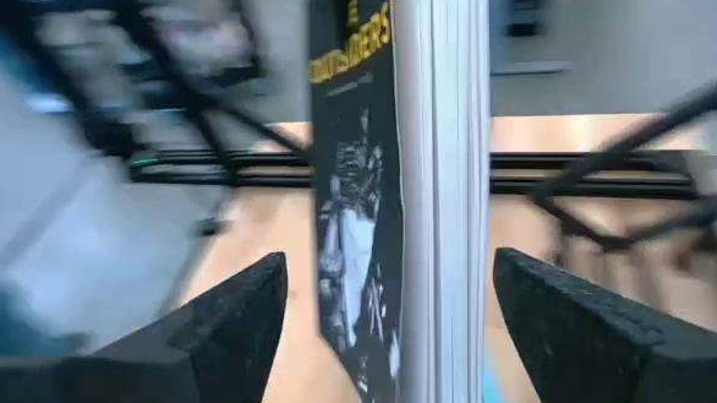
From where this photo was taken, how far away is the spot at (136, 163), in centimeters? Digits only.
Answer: 84.0
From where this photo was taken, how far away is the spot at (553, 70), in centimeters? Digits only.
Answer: 212.6
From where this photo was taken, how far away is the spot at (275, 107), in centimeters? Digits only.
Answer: 234.3
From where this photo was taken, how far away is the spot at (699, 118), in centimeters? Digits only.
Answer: 35.3
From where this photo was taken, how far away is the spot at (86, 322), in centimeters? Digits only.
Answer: 156.8
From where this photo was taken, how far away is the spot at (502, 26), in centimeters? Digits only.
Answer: 239.5
